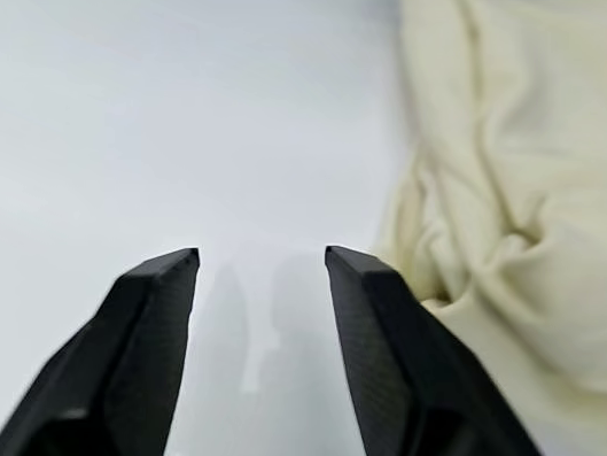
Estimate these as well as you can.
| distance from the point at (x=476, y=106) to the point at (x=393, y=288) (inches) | 5 |
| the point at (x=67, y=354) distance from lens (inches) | 2 |
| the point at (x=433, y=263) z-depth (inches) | 5 |
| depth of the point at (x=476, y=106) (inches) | 6 |
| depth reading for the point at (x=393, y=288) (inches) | 3 |
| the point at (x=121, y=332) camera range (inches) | 2 |
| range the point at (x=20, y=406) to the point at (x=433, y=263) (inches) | 4 |
